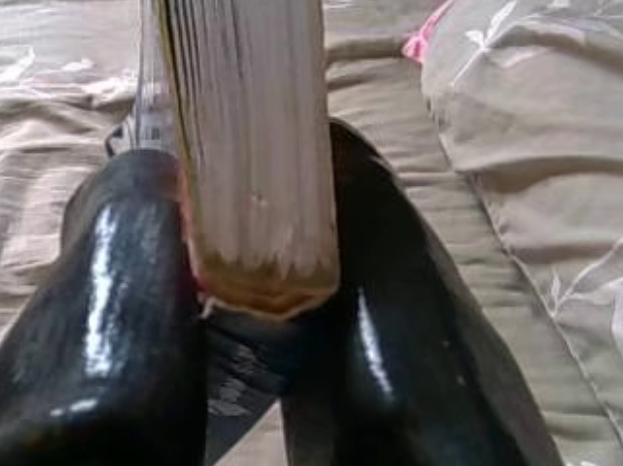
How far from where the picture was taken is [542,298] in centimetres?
50.1

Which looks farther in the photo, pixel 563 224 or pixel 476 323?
pixel 563 224

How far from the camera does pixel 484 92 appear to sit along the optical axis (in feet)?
1.870

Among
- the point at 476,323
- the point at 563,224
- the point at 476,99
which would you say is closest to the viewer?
the point at 476,323

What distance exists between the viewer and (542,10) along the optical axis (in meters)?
0.580

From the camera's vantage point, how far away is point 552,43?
55.6 centimetres

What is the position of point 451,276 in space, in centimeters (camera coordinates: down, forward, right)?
(0.4, 7.1, 1.2)

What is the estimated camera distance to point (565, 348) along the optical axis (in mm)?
496

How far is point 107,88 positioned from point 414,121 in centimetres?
27.3

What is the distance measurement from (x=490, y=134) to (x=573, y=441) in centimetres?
21.5

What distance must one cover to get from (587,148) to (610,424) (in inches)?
6.44

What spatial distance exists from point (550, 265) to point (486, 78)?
15.2 cm

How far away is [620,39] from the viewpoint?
547 millimetres

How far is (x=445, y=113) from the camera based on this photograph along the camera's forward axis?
0.609 m

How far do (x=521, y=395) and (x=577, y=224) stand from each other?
0.423 meters

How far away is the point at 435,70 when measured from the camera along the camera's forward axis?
637mm

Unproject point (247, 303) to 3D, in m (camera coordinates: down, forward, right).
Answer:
(0.006, 0.065, -0.006)

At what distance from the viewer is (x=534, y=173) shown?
519 millimetres

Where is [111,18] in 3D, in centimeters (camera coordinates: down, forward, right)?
(-21.7, 76.6, -20.4)

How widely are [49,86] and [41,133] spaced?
0.218 ft

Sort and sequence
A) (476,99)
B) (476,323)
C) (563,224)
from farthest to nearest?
(476,99), (563,224), (476,323)
